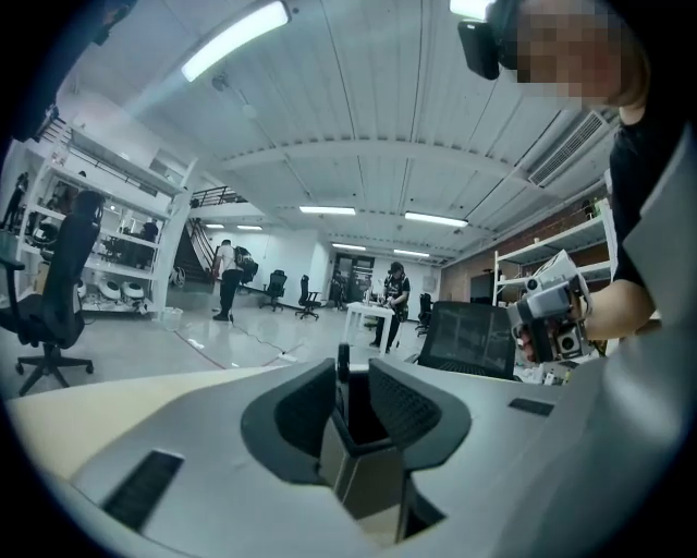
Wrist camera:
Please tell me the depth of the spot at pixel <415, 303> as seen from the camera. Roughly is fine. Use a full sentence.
In this image, the depth of the spot at pixel <415, 303> is roughly 4.7 metres.

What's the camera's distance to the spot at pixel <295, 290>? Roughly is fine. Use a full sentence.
The scene depth at the spot at pixel <295, 290> is 4.4 metres.

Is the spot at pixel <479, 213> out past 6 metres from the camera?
No

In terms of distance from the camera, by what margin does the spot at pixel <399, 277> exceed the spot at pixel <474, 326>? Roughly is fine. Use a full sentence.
Seen from the camera, the spot at pixel <399, 277> lies further off than the spot at pixel <474, 326> by about 1.8 metres.

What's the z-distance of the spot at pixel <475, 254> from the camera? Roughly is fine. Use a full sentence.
The camera is separated from the spot at pixel <475, 254> by 4.0 metres.

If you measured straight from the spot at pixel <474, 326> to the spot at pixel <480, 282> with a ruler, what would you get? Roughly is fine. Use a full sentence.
In the real scene, the spot at pixel <474, 326> and the spot at pixel <480, 282> are separated by 3.3 metres, point to point.

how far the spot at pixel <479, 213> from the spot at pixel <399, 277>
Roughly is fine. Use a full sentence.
In the real scene, the spot at pixel <479, 213> and the spot at pixel <399, 277> are separated by 2.3 metres, point to point.

